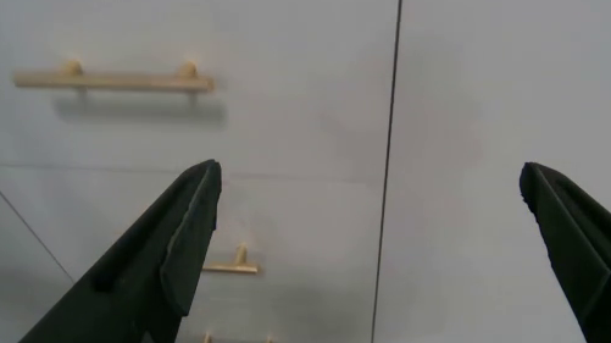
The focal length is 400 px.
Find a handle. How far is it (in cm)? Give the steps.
Pixel: (68, 78)
Endpoints: (15, 73), (210, 77)
Span in pixels = sqrt((210 - 15)^2 + (77 - 73)^2) = 195 px
Actual span ≈ 13.9 cm
Depth = focal length * actual span / span in pixels = 400 * 13.9 / 195 = 28.5 cm
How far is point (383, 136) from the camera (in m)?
0.303
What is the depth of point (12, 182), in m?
0.371
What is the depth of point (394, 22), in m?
0.241
